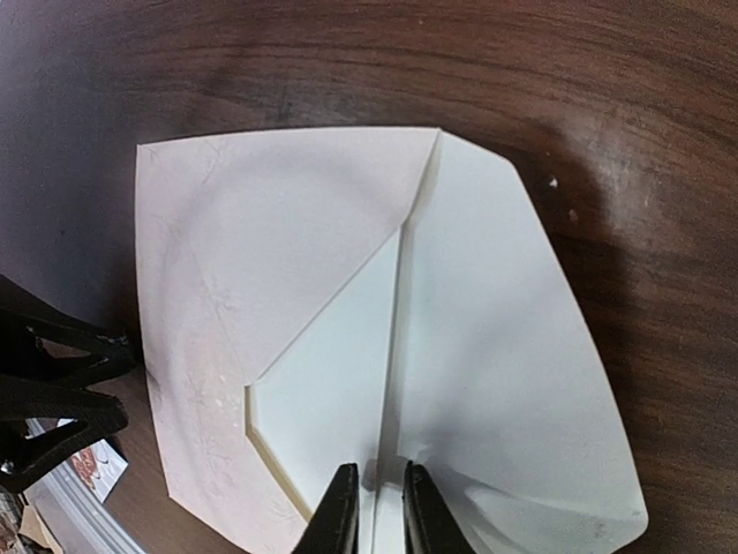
**Question:** Is the surface at x=303, y=446 nearer the camera than the surface at x=153, y=285, or is it the reverse?
**Answer:** the surface at x=303, y=446

**Question:** Can you measure the surface at x=573, y=487 to the surface at x=315, y=150? Spell it out.
**Answer:** ten centimetres

**Question:** I want to know how far the surface at x=272, y=462 is from the camera. Spell it out.
**Answer:** eleven centimetres

